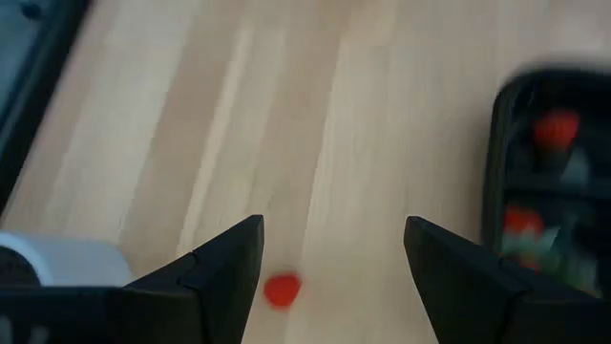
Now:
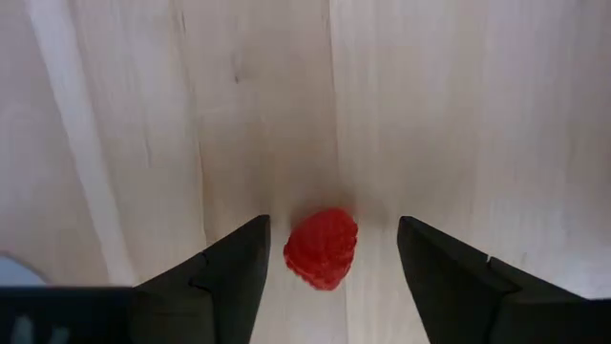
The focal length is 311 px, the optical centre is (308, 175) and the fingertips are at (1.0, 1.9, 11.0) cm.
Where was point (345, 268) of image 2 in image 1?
[293, 298]
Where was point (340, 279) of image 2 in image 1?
[291, 302]
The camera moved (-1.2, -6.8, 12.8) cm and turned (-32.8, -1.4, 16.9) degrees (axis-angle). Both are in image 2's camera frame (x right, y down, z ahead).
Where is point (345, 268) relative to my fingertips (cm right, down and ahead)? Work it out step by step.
In image 1: (293, 298)
Lens distortion: small
Without the rotation = (293, 298) rotated by (32.8, 1.4, -16.9) degrees = (310, 114)
Shift in y = 114 - 268 = -154 px
Pixels from centre = 114 - 175 = -61 px
Depth = (focal length * move down - pixels from centre * move ahead) / shift = (311 * (-6.8) - (-61) * 12.8) / (-154) = (-2114.8 - (-780.8)) / (-154) = -1334 / (-154) = 8.7 cm
Right of the camera = (x - centre x) * depth / focal length = (345 - 308) * 8.7 / 311 = 1.0 cm
Down from the camera = (y - centre y) * depth / focal length = (268 - 175) * 8.7 / 311 = 2.6 cm
Offset = (right, down, depth) - fingertips = (1.0, 2.6, 8.7) - (1.0, 1.9, 11.0) = (0.0, 0.7, -2.3) cm
Between the fingers? yes
